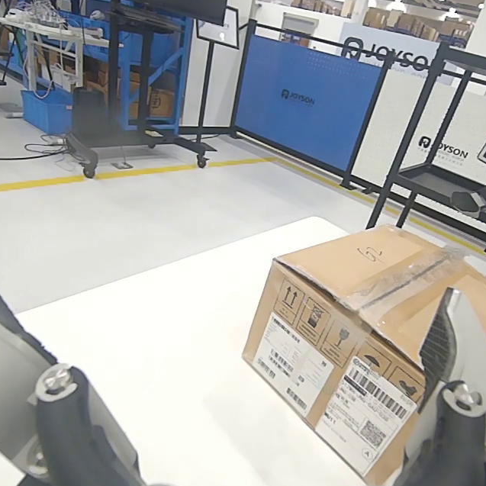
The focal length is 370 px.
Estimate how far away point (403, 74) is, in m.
2.92
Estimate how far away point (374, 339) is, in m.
0.36
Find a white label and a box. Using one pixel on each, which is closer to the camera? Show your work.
White label: pixel (286, 359), depth ≈ 45.1 cm
Box: pixel (351, 306), depth ≈ 37.4 cm
Comparison: 37.4 < 45.1
Closer to the camera: box
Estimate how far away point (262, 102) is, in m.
3.80
